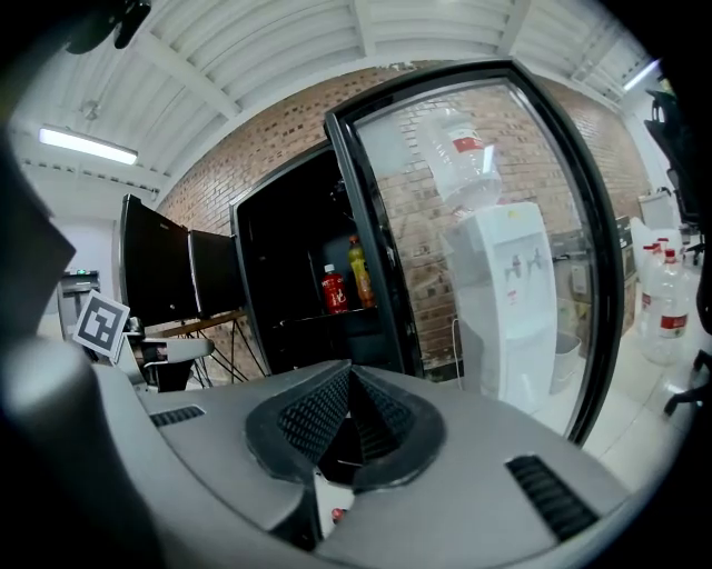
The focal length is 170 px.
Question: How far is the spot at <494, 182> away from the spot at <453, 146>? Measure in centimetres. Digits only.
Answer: 8.3

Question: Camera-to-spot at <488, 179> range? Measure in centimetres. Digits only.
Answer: 18.4

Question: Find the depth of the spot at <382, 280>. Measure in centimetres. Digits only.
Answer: 22.3

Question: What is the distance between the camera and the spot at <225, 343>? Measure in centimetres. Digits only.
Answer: 141.6

